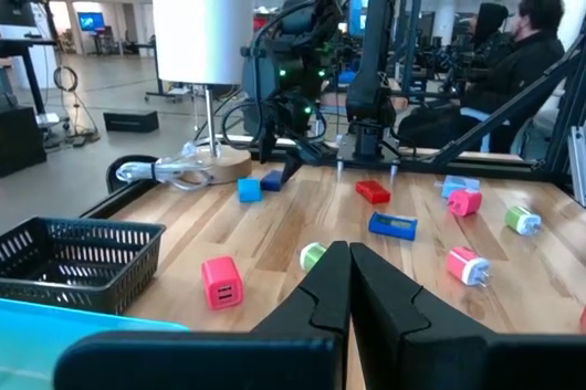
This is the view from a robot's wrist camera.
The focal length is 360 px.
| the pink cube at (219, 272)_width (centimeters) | 3 |
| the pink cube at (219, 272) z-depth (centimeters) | 35 |
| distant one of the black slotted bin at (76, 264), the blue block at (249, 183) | blue block |
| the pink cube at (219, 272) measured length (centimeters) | 5 |
